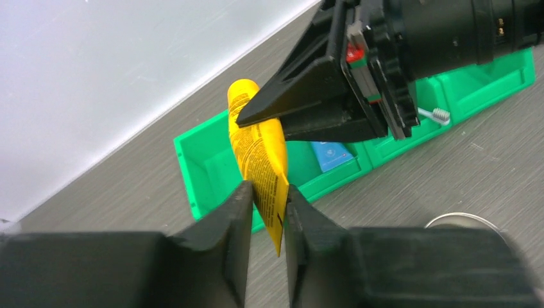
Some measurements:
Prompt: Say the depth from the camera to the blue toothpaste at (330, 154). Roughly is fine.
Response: around 15 inches

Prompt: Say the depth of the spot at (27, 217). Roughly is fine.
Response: around 22 inches

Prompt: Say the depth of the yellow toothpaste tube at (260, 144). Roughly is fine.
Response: around 6 inches

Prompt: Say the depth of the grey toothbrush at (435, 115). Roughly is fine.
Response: around 14 inches

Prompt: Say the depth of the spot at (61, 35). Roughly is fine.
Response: around 17 inches

